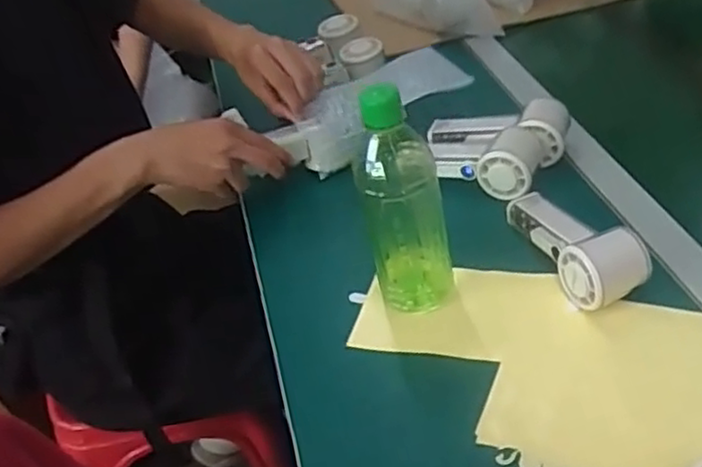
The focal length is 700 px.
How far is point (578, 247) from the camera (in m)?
0.605
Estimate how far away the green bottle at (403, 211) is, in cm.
57.3
